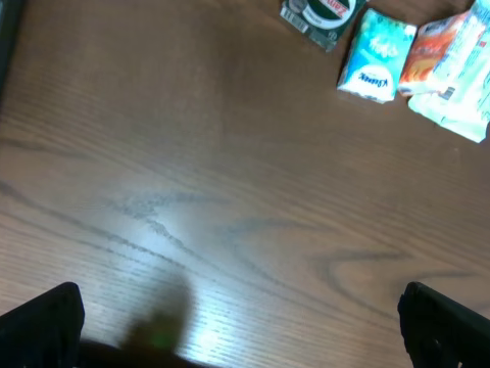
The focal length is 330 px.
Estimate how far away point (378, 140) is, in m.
0.36
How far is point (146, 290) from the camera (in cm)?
35.1
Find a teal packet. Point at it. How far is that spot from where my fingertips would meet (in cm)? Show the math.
Where the fingertips would meet: pixel (234, 302), depth ≈ 9.5 cm
Teal packet: pixel (382, 44), depth ≈ 31.4 cm
Ahead = object depth − fingertip depth = 31.4 − 9.5 = 21.9 cm
Right of the fingertips ≈ 13.9 cm
Down from the fingertips ≈ -16.8 cm
Distance = √(ahead² + right² + down²) = √(21.9² + 13.9² + (-16.8)²) = 30.9 cm
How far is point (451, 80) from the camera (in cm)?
31.8
